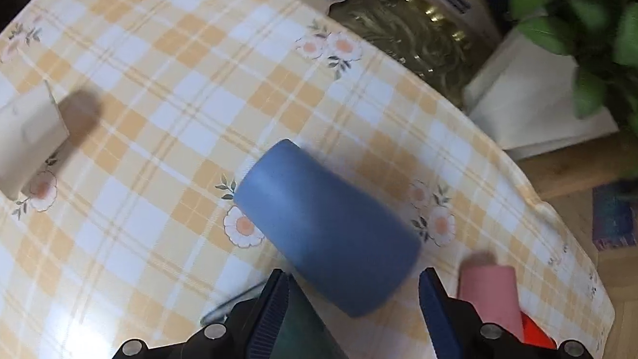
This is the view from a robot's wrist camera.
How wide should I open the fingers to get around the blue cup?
2 inches
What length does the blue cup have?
4 inches
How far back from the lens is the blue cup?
6 inches
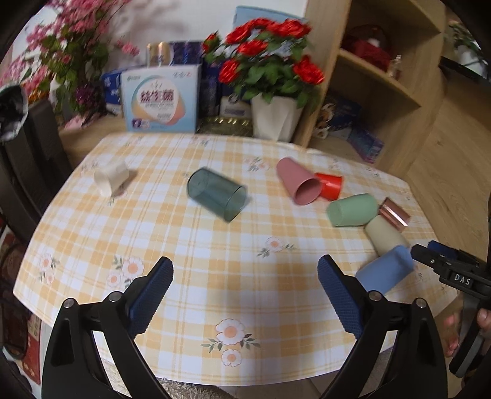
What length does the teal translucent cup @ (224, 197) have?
4 inches
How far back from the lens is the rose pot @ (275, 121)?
20 inches
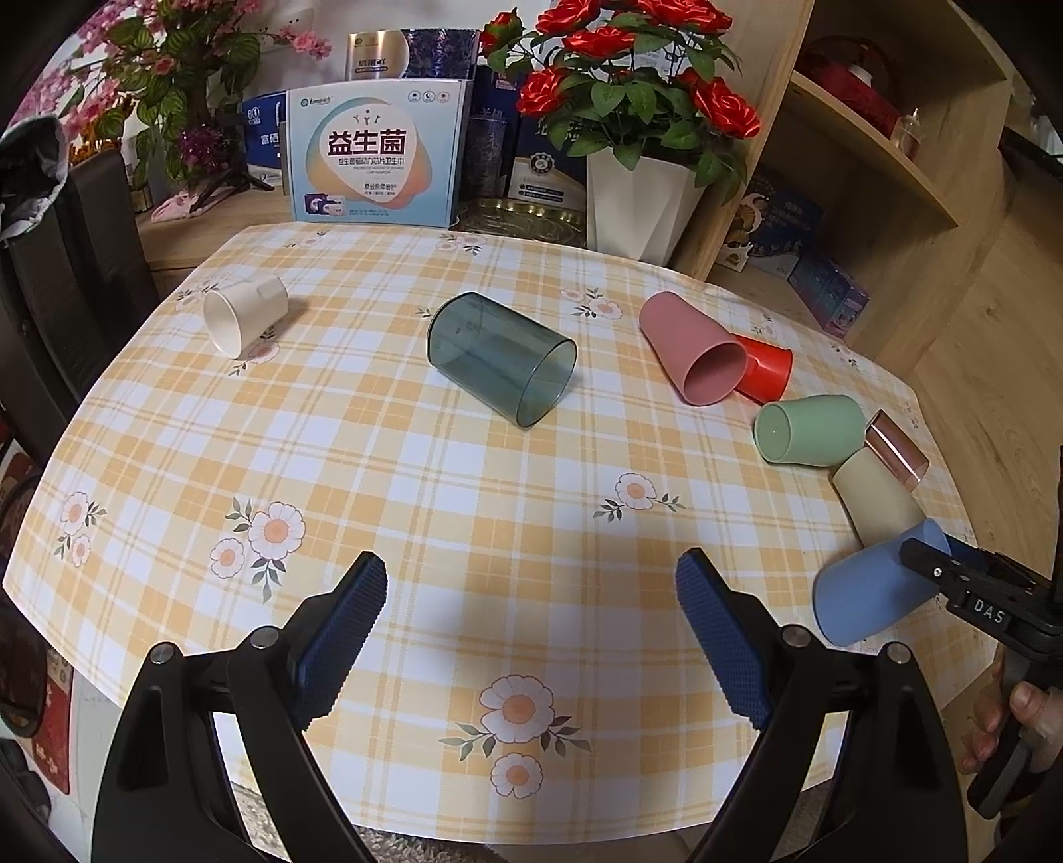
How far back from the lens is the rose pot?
18 inches
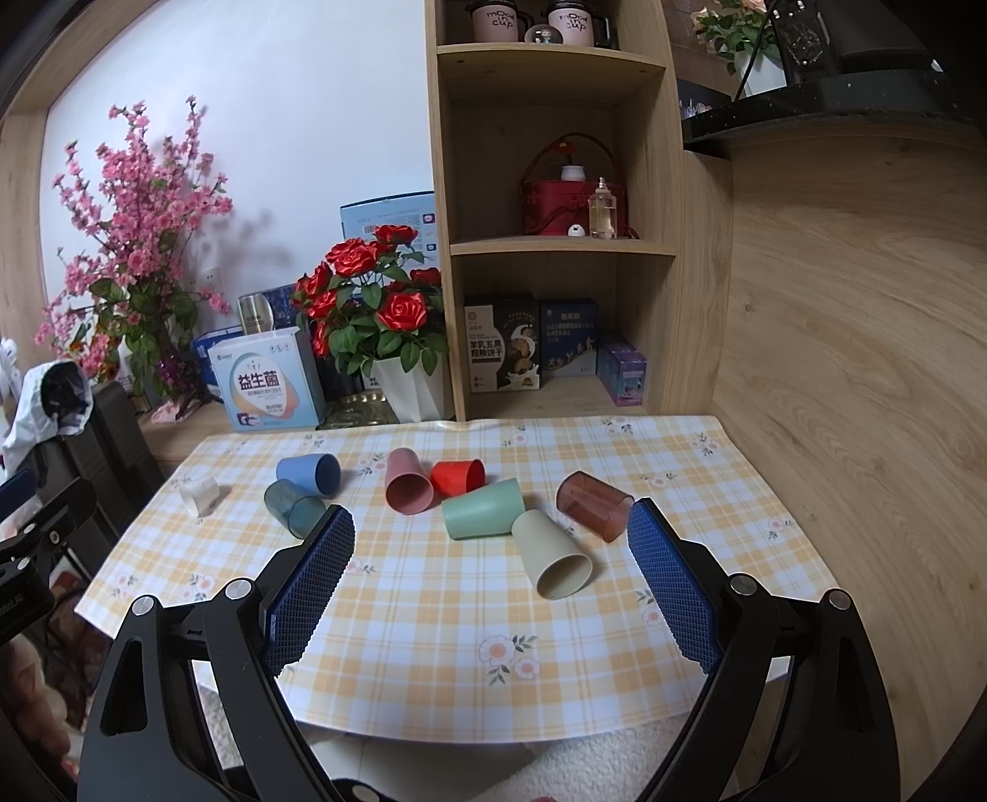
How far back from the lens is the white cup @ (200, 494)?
21 inches
